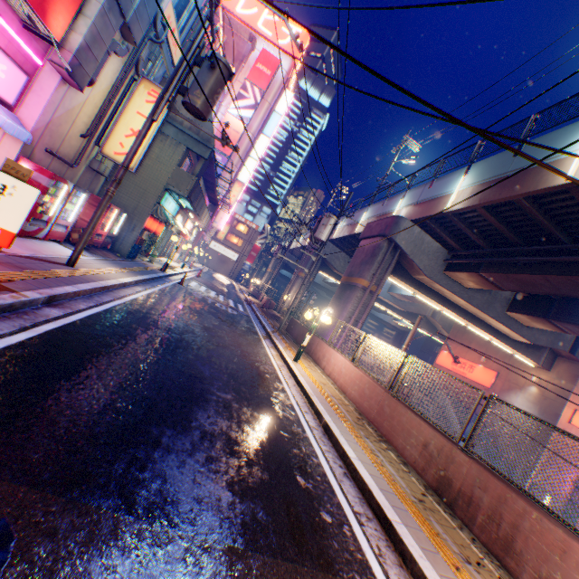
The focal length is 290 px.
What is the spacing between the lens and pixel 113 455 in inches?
118

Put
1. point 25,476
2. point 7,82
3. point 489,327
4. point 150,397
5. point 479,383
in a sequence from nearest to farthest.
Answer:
point 25,476, point 150,397, point 7,82, point 489,327, point 479,383

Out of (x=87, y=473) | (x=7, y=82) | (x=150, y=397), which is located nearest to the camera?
(x=87, y=473)

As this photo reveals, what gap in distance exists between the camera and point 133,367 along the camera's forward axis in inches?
194

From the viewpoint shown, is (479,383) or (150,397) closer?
(150,397)

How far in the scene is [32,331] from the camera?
4.42 meters

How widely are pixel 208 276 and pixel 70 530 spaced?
114ft

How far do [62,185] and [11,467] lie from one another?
956 centimetres

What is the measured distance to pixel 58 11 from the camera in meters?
6.73

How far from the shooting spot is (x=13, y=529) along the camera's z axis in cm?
199

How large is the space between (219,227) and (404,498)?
36.8 m

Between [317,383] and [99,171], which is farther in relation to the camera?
[99,171]

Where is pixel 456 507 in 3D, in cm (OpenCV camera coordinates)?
(302, 394, 524)

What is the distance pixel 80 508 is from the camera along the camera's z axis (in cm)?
234

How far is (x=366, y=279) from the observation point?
17.0m

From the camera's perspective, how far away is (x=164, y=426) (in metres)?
3.86

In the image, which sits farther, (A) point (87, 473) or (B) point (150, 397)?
(B) point (150, 397)

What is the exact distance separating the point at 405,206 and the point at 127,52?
15408 millimetres

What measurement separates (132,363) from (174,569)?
11.4 ft

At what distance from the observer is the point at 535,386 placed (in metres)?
22.0

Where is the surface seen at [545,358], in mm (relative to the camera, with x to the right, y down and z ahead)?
(19145, 5166, 21609)

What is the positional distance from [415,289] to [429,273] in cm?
178

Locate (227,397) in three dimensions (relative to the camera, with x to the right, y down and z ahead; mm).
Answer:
(-1216, 2121, 5680)
